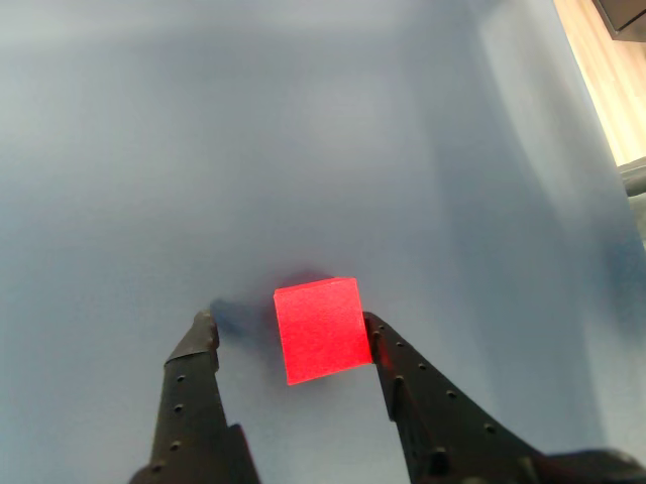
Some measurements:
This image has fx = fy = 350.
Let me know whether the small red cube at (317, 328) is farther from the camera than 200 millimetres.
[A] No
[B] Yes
[A]
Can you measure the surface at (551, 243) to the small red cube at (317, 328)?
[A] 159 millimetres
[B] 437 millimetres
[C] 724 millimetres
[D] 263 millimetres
[A]
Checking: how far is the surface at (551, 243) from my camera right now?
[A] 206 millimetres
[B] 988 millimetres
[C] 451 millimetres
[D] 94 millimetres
[A]
